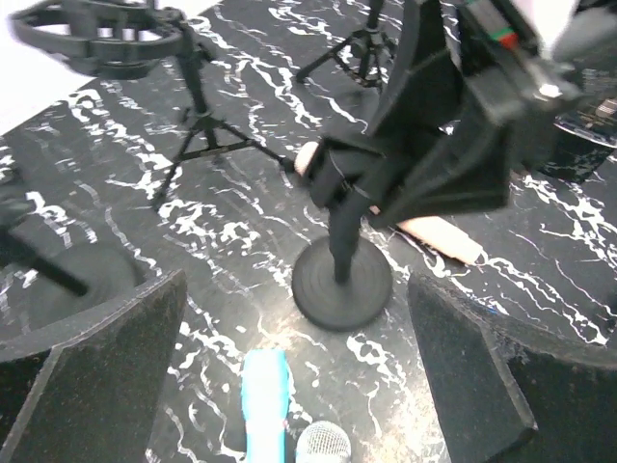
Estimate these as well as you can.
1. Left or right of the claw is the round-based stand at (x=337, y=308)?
For the round-based stand at (x=337, y=308), it's right.
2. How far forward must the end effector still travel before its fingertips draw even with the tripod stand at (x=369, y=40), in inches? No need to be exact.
About 15 in, forward only.
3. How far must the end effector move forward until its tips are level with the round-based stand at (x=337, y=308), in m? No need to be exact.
0.12 m in the pointing direction.
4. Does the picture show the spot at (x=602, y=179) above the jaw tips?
Yes.
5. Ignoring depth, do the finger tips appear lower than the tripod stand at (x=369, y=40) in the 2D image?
Yes.
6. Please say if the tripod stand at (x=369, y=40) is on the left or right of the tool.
For the tripod stand at (x=369, y=40), it's right.
